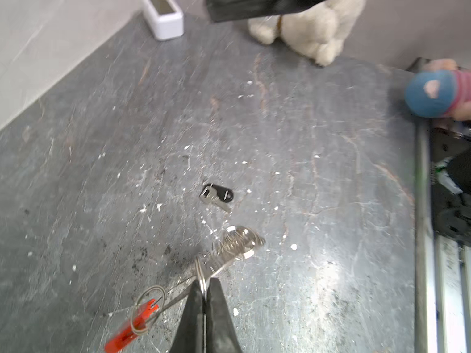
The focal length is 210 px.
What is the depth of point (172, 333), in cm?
24.5
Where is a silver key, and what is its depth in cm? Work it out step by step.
Location: (210, 197)
Endpoints: (203, 191), (230, 209)
Size in the image = √((230 − 203)² + (209 − 191)²) = 32 px
Physical size ≈ 5.0 cm
Depth = focal length × physical size ÷ size in the image = 210 × 5.0 ÷ 32 = 32.8 cm
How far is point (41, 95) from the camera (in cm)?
43.7
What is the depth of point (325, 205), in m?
0.317
